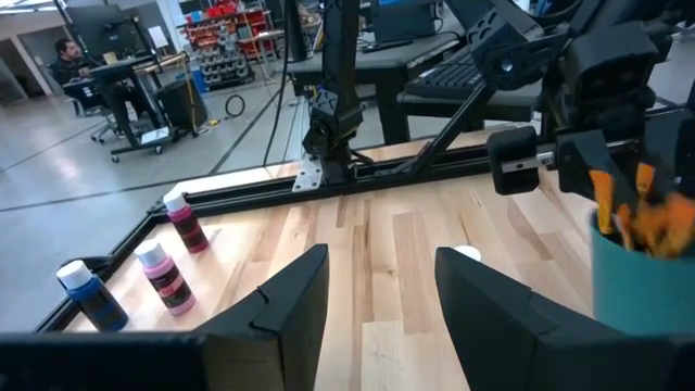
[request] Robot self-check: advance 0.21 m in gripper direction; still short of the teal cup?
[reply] no
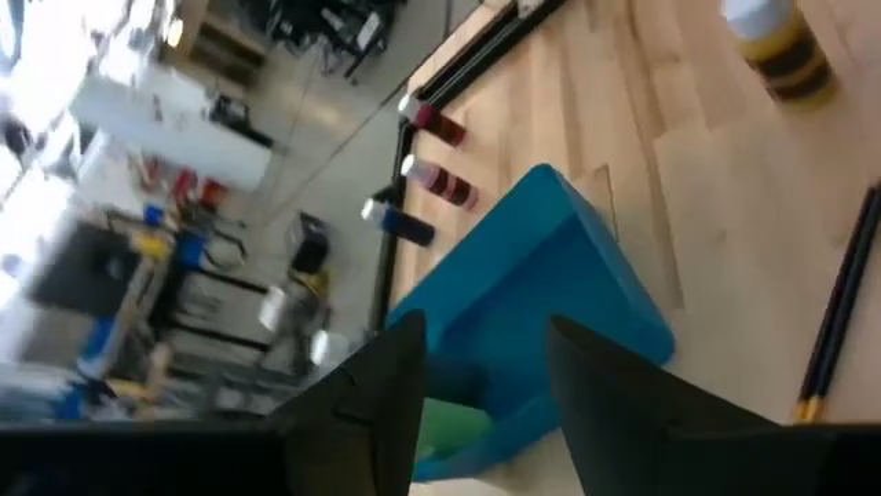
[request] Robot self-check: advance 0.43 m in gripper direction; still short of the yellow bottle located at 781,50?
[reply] no
